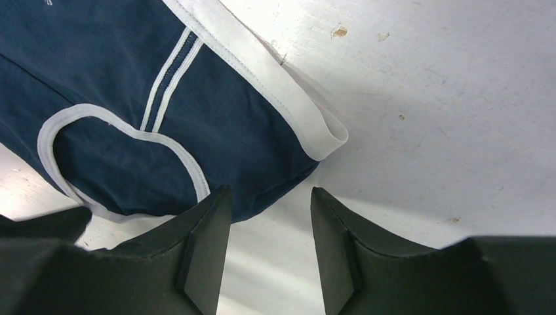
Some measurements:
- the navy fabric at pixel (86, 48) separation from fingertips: 116 mm.
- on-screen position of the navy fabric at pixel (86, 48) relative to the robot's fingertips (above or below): Above.
